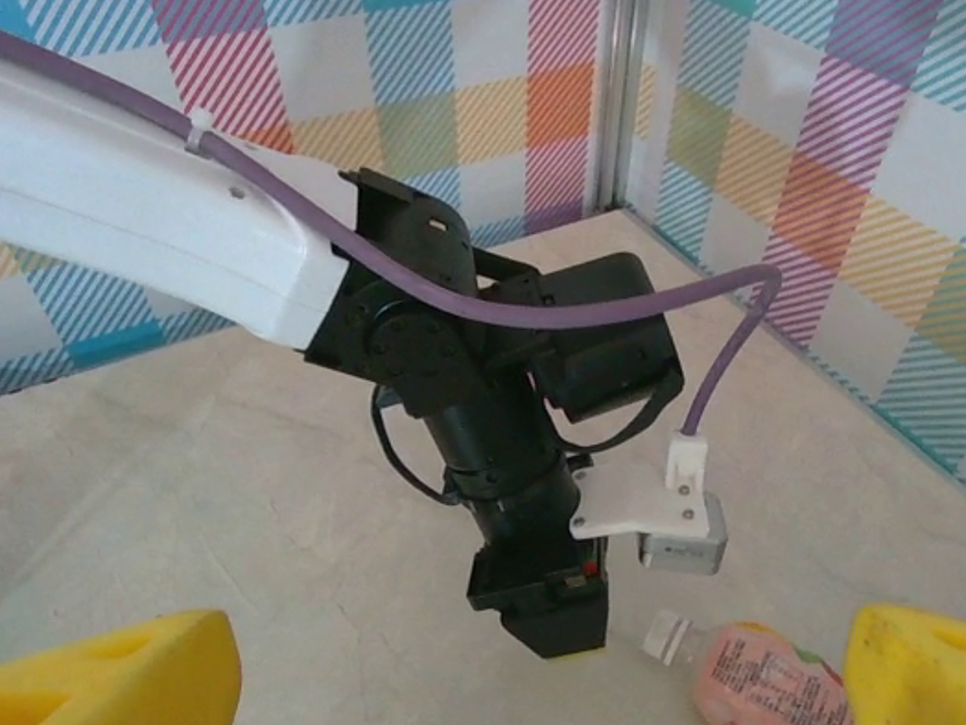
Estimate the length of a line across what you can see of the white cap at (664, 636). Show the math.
Real span: about 3.3 cm
Edges: (654, 656), (677, 614)
Span in pixels = sqrt((677 - 654)^2 + (656 - 614)^2) = 48 px
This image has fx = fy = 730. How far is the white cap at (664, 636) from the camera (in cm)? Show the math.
Distance = focal length * real span / span in pixels = 730 * 3.3 / 48 = 50.2 cm
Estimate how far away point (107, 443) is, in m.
0.607
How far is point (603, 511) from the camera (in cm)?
36.6
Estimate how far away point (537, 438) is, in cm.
33.9
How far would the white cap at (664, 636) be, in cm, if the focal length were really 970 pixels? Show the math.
Distance = focal length * real span / span in pixels = 970 * 3.3 / 48 = 66.7 cm
